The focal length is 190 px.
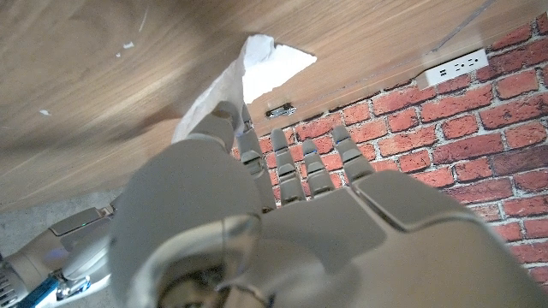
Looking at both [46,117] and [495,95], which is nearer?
[46,117]

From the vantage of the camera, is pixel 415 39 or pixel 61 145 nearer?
pixel 61 145

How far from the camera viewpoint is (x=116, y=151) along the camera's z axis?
0.36m

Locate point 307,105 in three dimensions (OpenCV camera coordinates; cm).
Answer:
(10.2, -13.1, 51.2)

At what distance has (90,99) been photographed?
0.18 m

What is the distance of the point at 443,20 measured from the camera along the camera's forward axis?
0.26 metres

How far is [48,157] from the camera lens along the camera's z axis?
0.946 feet

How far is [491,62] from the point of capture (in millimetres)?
576

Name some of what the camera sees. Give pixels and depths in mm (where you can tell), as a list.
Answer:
- tissue [249,68]
- power strip [454,67]: 536 mm

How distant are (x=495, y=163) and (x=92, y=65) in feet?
3.15

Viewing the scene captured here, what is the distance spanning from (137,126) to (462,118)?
88.1cm

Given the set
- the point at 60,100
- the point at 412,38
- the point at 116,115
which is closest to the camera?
the point at 60,100

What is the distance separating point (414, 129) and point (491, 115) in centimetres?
20.2

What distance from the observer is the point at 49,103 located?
165mm

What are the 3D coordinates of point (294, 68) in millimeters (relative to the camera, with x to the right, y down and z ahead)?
(32, -111, 255)

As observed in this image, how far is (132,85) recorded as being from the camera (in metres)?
0.18

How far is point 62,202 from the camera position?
781 mm

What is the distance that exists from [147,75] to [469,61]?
76.8cm
